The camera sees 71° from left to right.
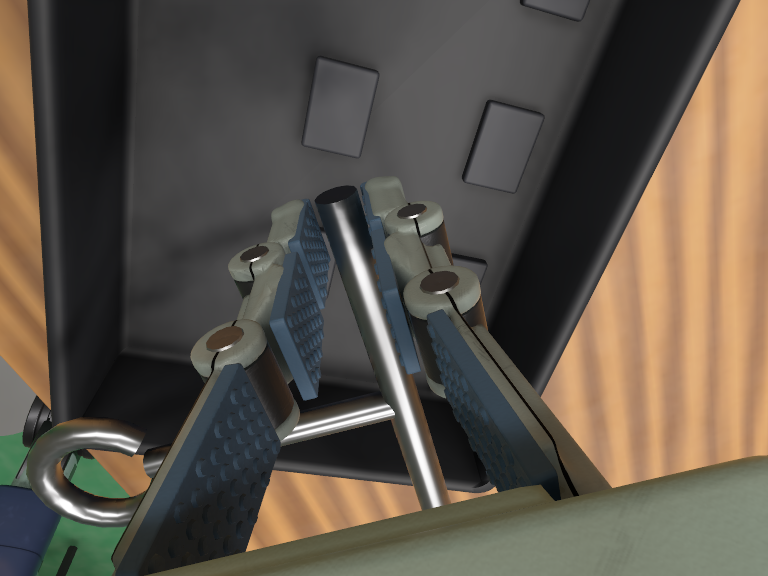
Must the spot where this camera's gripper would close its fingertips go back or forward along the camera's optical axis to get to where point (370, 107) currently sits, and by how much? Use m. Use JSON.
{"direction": "forward", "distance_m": 0.106}

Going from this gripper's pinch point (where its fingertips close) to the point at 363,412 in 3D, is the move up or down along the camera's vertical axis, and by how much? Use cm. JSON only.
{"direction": "down", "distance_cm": 6.1}

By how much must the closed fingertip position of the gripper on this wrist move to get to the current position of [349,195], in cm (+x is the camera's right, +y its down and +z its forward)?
(0.1, -1.6, -0.1)

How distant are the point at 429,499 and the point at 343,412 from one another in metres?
0.061

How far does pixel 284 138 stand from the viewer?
0.288m

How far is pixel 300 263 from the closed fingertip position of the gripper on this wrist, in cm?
2.6

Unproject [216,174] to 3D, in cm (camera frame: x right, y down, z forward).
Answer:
(-9.1, -6.2, 29.5)

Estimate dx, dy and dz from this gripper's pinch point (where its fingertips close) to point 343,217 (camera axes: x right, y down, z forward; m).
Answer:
(-0.001, -0.009, -0.001)

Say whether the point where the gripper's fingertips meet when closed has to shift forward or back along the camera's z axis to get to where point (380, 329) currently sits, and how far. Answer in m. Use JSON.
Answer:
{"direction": "forward", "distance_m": 0.021}

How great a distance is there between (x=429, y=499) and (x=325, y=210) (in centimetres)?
14.1

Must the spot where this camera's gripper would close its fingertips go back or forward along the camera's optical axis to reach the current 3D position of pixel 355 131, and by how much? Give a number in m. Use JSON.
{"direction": "forward", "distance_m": 0.111}

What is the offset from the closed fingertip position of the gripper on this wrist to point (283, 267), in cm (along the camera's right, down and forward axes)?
(-1.4, 0.7, -2.9)

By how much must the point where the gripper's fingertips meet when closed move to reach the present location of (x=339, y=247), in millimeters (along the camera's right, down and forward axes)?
(-2, 0, 5)

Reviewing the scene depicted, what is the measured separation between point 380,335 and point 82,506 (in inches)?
5.95

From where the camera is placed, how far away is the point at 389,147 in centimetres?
29.4

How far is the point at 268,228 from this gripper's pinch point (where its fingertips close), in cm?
15.5

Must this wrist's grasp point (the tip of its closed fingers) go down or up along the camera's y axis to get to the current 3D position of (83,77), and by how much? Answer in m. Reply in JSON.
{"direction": "up", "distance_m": 0.072}

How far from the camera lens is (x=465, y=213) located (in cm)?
31.7

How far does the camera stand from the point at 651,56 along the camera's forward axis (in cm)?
23.6

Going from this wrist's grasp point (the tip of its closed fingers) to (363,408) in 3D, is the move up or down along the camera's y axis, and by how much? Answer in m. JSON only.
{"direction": "down", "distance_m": 0.060}
